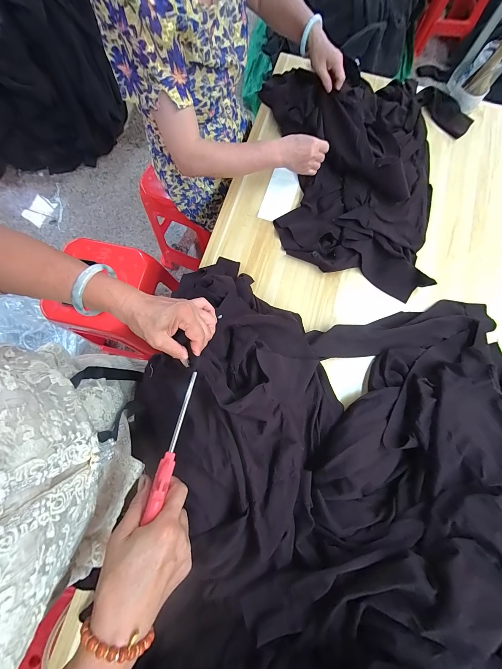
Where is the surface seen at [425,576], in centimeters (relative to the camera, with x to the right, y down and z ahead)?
(24.3, 33.6, 34.4)

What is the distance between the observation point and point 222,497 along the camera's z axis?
38.4 cm

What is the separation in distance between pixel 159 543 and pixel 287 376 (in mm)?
286

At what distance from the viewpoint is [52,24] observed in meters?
1.002

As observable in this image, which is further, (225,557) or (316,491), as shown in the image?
(316,491)

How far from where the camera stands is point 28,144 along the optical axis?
128.8 centimetres

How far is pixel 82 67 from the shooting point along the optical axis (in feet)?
3.788

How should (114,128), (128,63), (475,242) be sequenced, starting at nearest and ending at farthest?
(128,63), (475,242), (114,128)

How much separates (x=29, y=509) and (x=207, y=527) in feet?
0.855

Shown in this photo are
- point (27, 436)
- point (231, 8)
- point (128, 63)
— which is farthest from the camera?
point (231, 8)

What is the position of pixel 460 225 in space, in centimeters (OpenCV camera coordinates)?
(52.6, -27.3, 62.4)

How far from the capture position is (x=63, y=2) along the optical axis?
1101 millimetres

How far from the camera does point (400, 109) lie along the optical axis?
632 millimetres

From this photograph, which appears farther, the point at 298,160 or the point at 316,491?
the point at 298,160

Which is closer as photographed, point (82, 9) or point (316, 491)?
point (316, 491)

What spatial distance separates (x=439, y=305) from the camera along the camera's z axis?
1.892 feet

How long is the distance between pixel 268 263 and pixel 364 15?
5.039 feet

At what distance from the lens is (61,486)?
24.3 centimetres

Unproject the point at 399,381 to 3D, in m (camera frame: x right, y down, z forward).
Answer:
(0.308, 0.097, 0.516)

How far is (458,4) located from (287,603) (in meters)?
2.725

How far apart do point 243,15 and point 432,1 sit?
1.865 meters

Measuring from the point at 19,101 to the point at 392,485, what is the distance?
209.0 cm

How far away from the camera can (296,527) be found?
1.324ft
